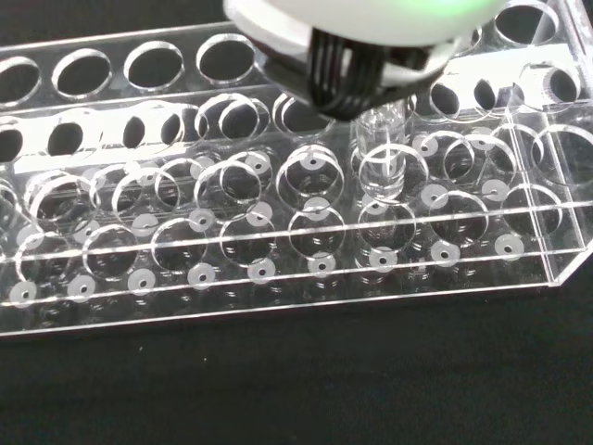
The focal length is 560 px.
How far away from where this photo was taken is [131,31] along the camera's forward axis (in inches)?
11.47

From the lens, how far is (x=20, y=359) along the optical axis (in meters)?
0.221

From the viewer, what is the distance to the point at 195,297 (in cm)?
22.4

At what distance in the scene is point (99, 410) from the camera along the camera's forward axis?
0.210 m

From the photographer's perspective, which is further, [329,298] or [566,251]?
[329,298]

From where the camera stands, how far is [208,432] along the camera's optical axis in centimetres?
20.4

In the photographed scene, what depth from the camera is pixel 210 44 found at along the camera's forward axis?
7.49 inches

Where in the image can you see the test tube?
(382,153)

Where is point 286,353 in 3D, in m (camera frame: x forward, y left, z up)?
(0.213, 0.005, -0.049)

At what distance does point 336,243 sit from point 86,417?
0.114 metres

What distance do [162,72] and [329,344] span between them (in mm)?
124

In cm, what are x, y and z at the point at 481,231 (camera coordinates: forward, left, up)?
(22.4, -7.2, -0.3)

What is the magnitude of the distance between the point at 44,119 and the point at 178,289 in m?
0.079

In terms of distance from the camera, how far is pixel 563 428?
195mm

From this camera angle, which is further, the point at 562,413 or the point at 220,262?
the point at 220,262

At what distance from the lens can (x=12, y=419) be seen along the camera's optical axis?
21.2 centimetres

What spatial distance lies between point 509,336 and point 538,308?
0.63 inches
